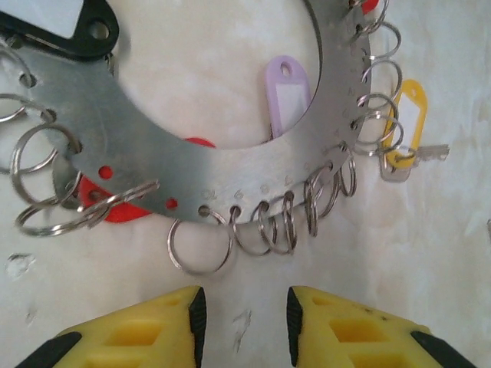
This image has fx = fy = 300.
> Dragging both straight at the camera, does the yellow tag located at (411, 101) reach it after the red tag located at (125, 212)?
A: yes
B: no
A
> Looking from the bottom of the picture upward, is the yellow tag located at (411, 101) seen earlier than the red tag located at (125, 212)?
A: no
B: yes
A
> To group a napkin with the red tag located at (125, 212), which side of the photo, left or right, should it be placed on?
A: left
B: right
A
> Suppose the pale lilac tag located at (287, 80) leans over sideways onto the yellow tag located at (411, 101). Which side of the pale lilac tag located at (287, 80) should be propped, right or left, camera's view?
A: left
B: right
B
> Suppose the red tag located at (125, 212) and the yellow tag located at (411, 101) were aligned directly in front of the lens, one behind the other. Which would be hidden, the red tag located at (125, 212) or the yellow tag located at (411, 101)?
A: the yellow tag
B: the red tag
A
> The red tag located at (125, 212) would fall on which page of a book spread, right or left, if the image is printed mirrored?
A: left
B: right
B
